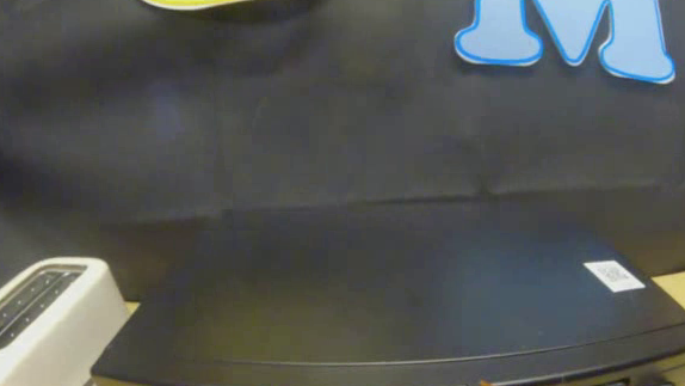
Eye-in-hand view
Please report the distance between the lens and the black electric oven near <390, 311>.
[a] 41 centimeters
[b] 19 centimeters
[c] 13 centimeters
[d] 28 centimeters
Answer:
b
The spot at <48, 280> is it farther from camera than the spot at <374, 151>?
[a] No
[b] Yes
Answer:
a
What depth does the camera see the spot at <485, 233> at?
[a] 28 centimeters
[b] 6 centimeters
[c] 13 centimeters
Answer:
a
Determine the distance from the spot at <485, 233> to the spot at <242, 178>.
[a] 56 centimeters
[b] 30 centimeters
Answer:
b
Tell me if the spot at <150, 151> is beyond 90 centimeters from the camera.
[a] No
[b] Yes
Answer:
a
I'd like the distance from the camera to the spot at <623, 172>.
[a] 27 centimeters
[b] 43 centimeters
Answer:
b
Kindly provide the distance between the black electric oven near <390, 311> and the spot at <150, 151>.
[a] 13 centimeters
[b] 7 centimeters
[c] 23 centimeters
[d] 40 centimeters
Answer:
d
